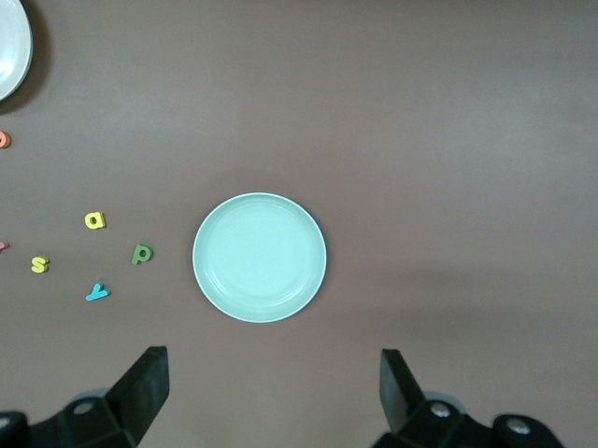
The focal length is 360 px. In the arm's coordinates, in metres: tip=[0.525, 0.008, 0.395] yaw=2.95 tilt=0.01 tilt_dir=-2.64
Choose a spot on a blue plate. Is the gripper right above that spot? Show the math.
Blue plate: pixel (258, 246)
Spot straight below the gripper: (289, 236)
Gap right in the image ≈ -0.048 m
Gap up in the image ≈ -0.014 m
Image right, in the arm's axes = (cos(yaw), sin(yaw)) = (cos(2.95), sin(2.95)) = (-0.982, 0.190)
Image up, in the arm's axes = (-sin(yaw), cos(yaw)) = (-0.190, -0.982)
Move = gap right · image right + gap up · image up = -0.048 · (-0.982, 0.190) + (-0.014) · (-0.190, -0.982) = (0.050, 0.005) m
New position = tip + move = (0.525, 0.008) + (0.050, 0.005) = (0.575, 0.013) m
Distance to move = √(0.050² + 0.005²) = 0.050 m
Lined up (within 0.02 m)? 0.050 ≥ 0.02, so no
